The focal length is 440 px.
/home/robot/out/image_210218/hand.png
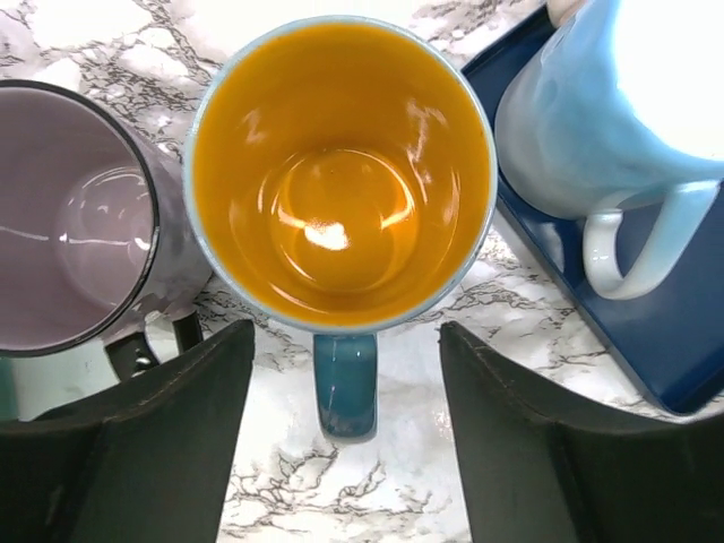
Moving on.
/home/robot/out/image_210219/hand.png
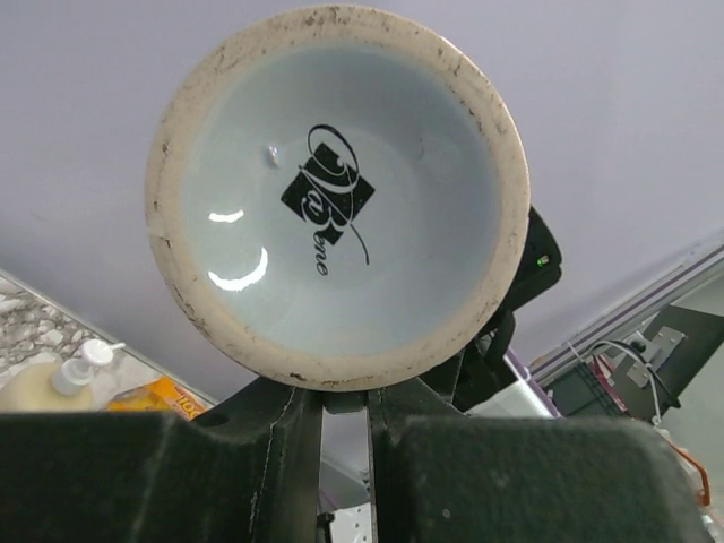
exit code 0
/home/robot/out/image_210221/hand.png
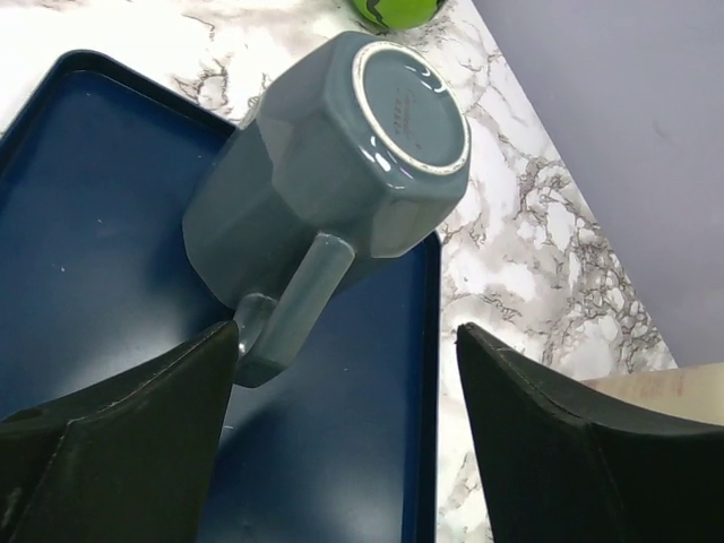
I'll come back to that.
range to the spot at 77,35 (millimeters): 198
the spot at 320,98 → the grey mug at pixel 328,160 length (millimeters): 17
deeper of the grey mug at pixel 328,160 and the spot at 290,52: spot at 290,52
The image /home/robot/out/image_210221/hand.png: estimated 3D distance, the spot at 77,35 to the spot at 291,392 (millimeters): 189
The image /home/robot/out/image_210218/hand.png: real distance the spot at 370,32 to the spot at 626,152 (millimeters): 100
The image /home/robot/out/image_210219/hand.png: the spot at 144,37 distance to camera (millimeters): 524
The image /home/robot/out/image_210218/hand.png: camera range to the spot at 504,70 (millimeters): 232
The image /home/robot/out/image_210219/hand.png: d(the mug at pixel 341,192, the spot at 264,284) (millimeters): 23
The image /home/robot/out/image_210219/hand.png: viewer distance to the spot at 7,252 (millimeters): 636
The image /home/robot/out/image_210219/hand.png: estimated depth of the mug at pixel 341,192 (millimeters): 87
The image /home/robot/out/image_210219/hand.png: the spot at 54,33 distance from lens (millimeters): 514
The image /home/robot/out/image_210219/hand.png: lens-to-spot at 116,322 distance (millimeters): 720
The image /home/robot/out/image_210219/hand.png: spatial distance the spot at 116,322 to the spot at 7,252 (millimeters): 179
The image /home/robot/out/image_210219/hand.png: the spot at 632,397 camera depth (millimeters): 763
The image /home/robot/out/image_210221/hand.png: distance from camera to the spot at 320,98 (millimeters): 120
